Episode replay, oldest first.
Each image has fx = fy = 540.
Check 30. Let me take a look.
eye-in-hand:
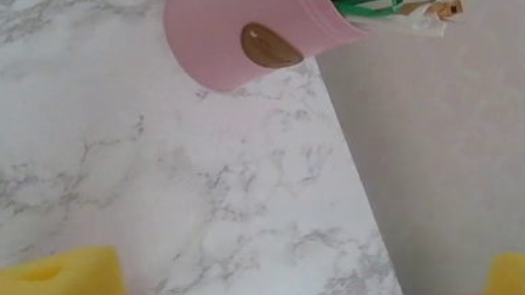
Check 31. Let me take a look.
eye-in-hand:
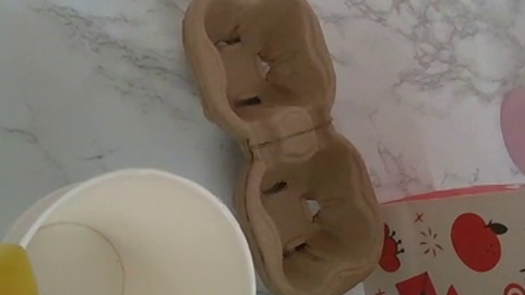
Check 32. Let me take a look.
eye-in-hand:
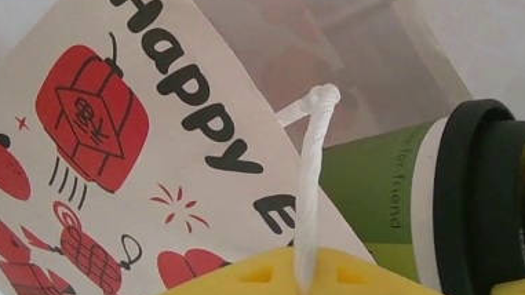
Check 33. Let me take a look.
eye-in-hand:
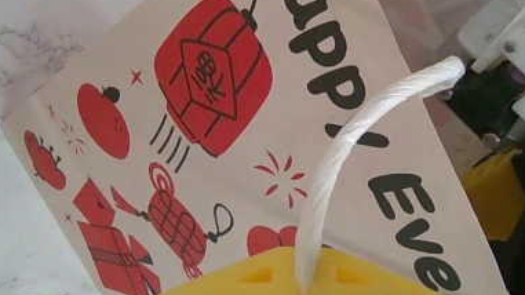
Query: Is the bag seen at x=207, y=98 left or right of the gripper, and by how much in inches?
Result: Left by 1.4 in
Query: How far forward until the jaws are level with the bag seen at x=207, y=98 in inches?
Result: Around 4.0 in
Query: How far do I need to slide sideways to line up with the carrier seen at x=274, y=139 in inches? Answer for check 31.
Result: Left by 0.8 in
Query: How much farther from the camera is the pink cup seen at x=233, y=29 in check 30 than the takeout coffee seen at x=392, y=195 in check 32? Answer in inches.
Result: 9.6 in
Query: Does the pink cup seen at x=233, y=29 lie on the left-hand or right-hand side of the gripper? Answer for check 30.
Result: Left
